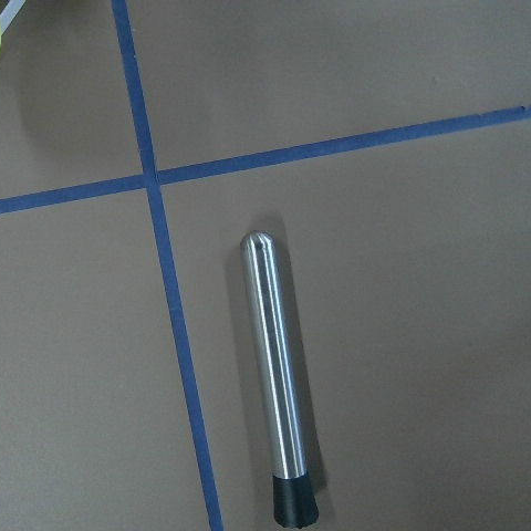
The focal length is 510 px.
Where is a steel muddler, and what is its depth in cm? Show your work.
Position in the image: (279, 387)
Opposite edges: (261, 382), (295, 378)
Size in the image = sqrt((295 - 261)**2 + (382 - 378)**2) = 34 px
Real size ~ 2.4 cm
Distance = focal length * real size / size in the image = 510 * 2.4 / 34 = 36.0 cm
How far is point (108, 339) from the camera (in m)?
0.370
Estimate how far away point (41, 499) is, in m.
0.381
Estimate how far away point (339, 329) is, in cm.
37.1
